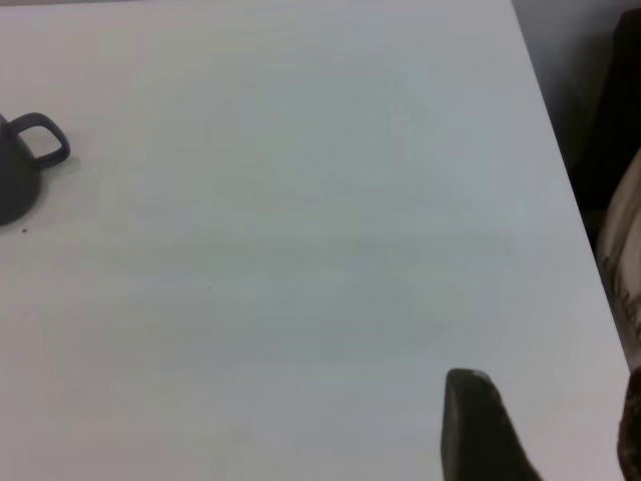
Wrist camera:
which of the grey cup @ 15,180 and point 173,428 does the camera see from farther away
grey cup @ 15,180
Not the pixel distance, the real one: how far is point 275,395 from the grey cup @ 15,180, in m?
0.30
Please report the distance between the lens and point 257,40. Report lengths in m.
0.68
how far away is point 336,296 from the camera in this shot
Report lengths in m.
0.52
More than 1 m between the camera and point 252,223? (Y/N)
N
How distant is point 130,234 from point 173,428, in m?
0.18
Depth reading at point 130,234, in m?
0.56
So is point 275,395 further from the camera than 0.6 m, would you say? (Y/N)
N
